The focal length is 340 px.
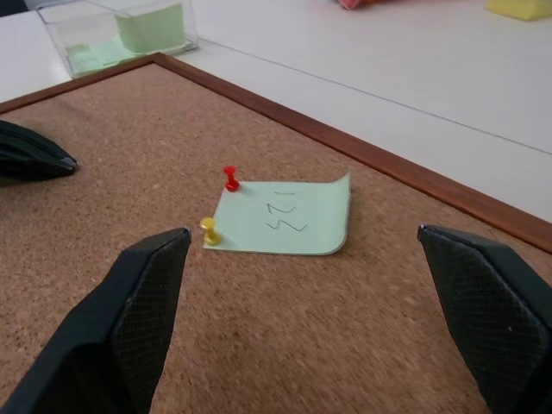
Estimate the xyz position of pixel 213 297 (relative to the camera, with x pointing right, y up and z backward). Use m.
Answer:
(-0.024, -0.037, -0.139)

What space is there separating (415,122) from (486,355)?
0.217 metres

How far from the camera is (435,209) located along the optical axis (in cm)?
17.0

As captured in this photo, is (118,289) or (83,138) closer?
(118,289)

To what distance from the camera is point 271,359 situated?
0.120 meters

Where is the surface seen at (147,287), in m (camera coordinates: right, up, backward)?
(-0.026, -0.017, -0.071)

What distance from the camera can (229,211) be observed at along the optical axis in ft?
0.575

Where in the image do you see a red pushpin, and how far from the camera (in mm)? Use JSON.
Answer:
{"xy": [231, 177], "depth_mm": 183}

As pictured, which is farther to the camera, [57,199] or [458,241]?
[57,199]

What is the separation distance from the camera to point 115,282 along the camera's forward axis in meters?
0.068

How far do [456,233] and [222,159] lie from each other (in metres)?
0.149

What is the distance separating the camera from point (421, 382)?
0.367ft

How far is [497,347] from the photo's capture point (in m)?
0.068

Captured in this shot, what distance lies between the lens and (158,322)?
0.249ft

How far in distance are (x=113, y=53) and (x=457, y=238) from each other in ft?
1.314

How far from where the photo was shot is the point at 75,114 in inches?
10.50

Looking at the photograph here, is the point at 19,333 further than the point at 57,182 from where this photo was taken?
No

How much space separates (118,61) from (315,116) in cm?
23.7

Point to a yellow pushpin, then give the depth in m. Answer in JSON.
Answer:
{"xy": [210, 231], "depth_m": 0.156}
